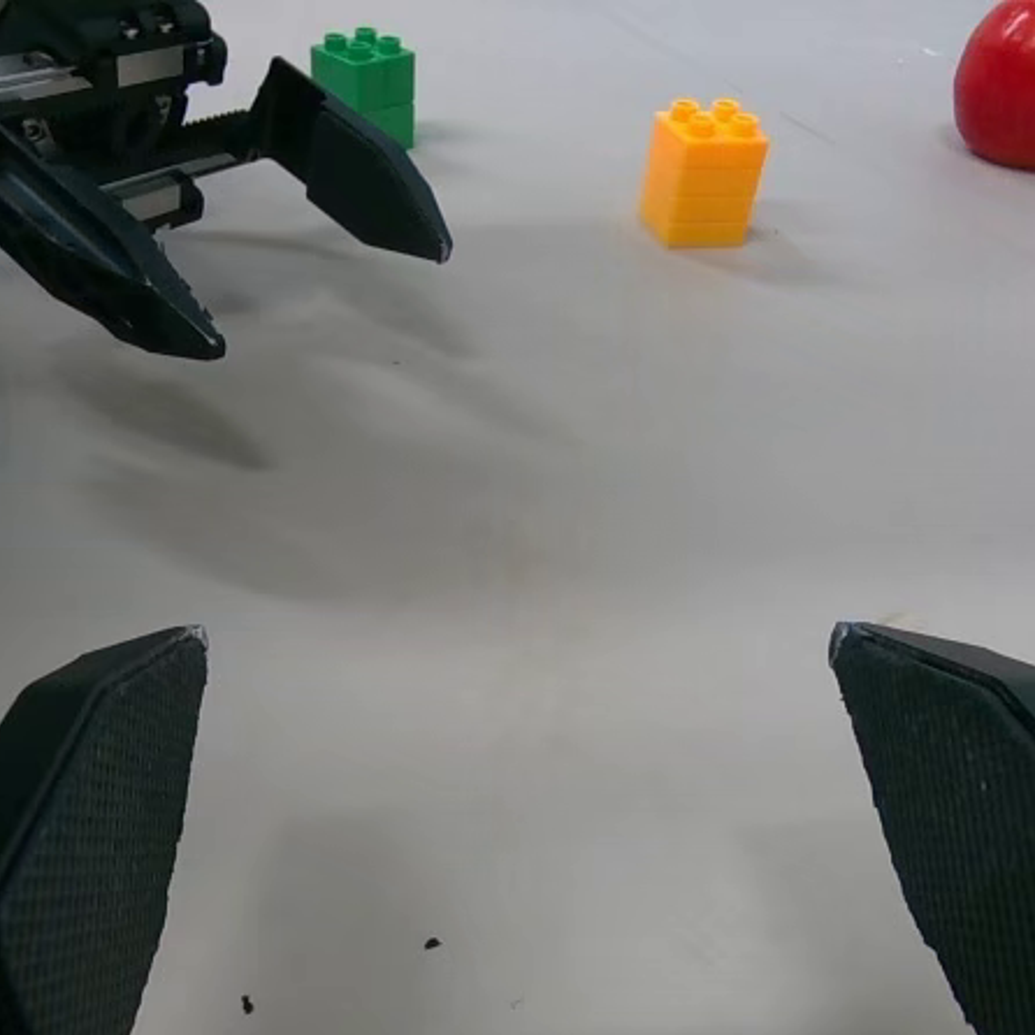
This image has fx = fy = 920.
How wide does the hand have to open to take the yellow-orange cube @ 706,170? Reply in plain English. Around 4.1 centimetres, I'd say.
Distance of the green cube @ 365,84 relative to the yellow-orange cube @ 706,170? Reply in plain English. It comes to 14.0 centimetres.
